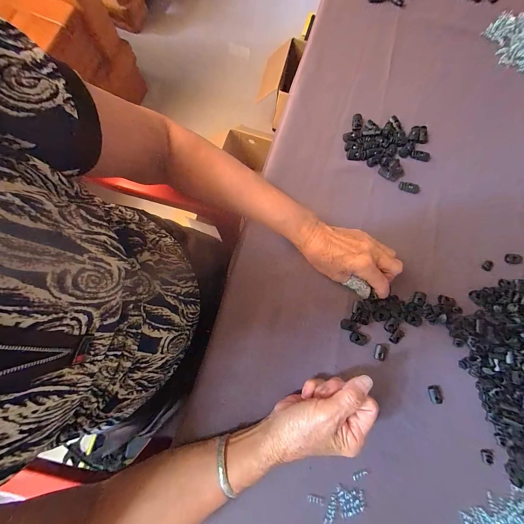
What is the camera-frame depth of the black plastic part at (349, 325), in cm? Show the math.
Opposite edges: (340, 322), (358, 327)
Real size parallel to the image plane ~ 2.6 cm
Size in the image = sqrt((358 - 340)**2 + (327 - 322)**2) = 19 px
Focal length ~ 240 px
Distance from the camera = focal length * real size / size in the image = 240 * 2.6 / 19 = 32.8 cm
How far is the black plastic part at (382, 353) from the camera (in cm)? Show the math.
Opposite edges: (381, 343), (381, 361)
Real size parallel to the image plane ~ 2.5 cm
Size in the image = 361 - 343 = 18 px
Distance from the camera = focal length * real size / size in the image = 240 * 2.5 / 18 = 33.3 cm
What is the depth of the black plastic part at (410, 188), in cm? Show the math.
Opposite edges: (398, 185), (420, 190)
Real size parallel to the image plane ~ 3.6 cm
Size in the image = sqrt((420 - 398)**2 + (190 - 185)**2) = 23 px
Distance from the camera = focal length * real size / size in the image = 240 * 3.6 / 23 = 37.6 cm
